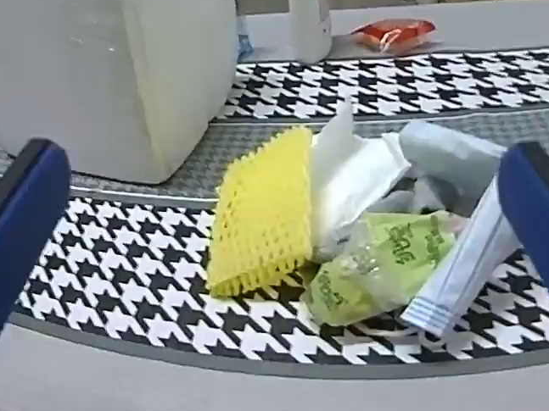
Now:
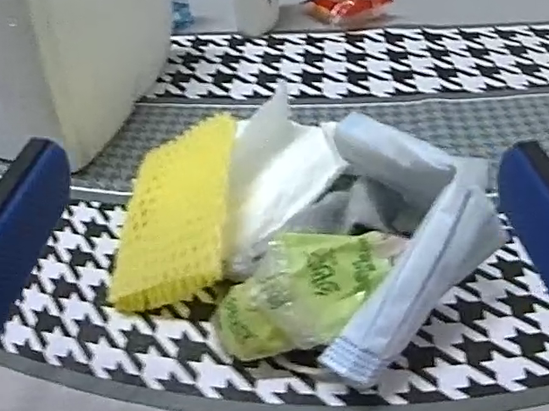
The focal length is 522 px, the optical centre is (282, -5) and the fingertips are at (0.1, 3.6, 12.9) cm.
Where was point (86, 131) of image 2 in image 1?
[170, 147]
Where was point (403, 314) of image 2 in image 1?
[469, 275]
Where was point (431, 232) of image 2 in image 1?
[486, 211]
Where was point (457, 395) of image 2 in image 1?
[513, 350]
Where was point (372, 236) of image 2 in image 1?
[440, 213]
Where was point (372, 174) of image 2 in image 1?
[432, 171]
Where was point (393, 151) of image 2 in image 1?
[453, 146]
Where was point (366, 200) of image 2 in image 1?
[429, 192]
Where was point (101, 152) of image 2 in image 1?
[181, 165]
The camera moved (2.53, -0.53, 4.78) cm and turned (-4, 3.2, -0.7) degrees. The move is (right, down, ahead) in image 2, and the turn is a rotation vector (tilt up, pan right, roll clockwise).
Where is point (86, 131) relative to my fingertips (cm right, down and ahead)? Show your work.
In image 1: (170, 147)
Lens distortion: too large to triangulate
Estimated depth ~ 30.8 cm
Right of the camera ~ -12.5 cm
Down from the camera ~ 8.7 cm
From the fingertips = (right, down, depth) - fingertips = (-12.5, 8.7, 30.8) - (0.1, 3.6, 12.9) = (-12.6, 5.1, 17.9) cm
Between the fingers? no
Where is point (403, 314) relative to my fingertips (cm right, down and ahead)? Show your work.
In image 1: (469, 275)
Lens distortion: large, but it mostly cancels out here
Corrected for the turn = (469, 275) rotated by (4, -3.2, 0.7) degrees = (428, 227)
Shift in y = 227 - 314 = -87 px
Pixels from centre = 227 - (-5) = 232 px
Depth = (focal length * move down - pixels from centre * move ahead) / shift = (522 * (-0.53) - 232 * 4.78) / (-87) = (-276.66 - 1108.96) / (-87) = -1385.62 / (-87) = 15.9 cm
Right of the camera ~ 4.4 cm
Down from the camera ~ 11.5 cm
From the fingertips = (right, down, depth) - fingertips = (4.4, 11.5, 15.9) - (0.1, 3.6, 12.9) = (4.3, 7.9, 3.0) cm
Between the fingers? no
